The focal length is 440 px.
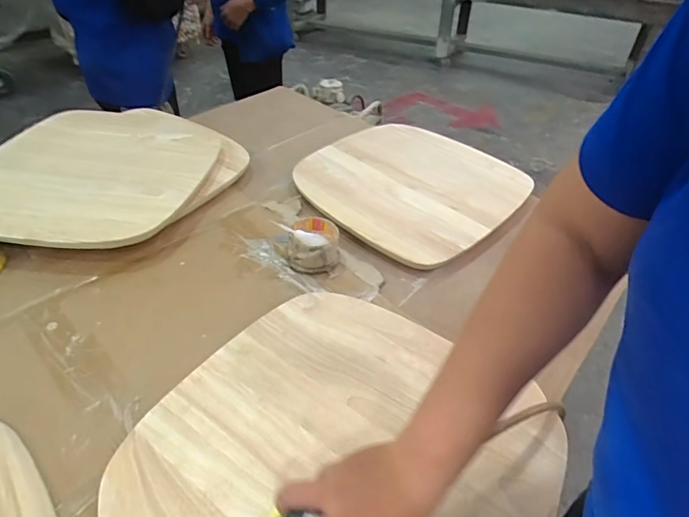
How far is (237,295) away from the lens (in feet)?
2.296

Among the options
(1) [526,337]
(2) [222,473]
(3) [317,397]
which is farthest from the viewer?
(3) [317,397]

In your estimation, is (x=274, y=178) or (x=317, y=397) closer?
(x=317, y=397)

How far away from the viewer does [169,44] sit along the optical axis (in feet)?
4.185

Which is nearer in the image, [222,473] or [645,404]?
[645,404]

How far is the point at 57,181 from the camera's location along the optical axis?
0.805m

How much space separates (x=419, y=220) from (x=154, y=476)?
584mm

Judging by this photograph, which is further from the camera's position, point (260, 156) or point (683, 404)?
point (260, 156)

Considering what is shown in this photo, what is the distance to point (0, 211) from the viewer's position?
728mm

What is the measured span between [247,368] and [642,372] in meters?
0.430

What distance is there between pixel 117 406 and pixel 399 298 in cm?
42.6

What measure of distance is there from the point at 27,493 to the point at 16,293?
329 millimetres

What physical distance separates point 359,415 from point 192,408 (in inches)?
7.70

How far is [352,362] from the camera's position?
1.911 ft

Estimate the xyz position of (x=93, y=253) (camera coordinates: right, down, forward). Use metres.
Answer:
(-0.417, -0.008, 0.739)

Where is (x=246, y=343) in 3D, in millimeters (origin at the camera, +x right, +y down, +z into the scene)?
(-131, 113, 590)

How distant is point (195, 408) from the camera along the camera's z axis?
518mm

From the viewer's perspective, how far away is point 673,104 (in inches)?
9.61

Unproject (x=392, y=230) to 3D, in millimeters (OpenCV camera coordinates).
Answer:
(87, -52, 811)

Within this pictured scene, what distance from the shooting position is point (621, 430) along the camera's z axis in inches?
11.13

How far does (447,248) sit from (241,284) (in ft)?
1.159

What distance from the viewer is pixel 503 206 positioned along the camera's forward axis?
890 millimetres

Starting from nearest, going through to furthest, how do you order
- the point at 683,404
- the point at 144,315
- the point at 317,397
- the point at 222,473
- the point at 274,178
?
the point at 683,404 → the point at 222,473 → the point at 317,397 → the point at 144,315 → the point at 274,178
